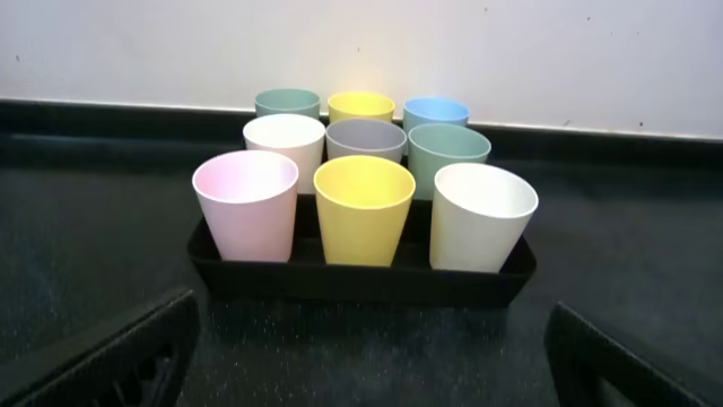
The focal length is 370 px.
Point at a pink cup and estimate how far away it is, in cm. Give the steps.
Pixel: (244, 180)
Edge pixels: (243, 260), (245, 151)
Size in pixels = sqrt((245 - 243)**2 + (260 - 151)**2) = 109 px
True size ~ 8.7 cm
Depth = focal length * true size / size in pixels = 370 * 8.7 / 109 = 29.5 cm
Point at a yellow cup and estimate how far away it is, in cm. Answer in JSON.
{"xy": [365, 185], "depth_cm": 30.9}
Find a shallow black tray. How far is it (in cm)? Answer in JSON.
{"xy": [404, 283], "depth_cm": 27.5}
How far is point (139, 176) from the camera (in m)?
0.436
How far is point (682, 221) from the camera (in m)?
0.414
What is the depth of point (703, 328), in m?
0.281
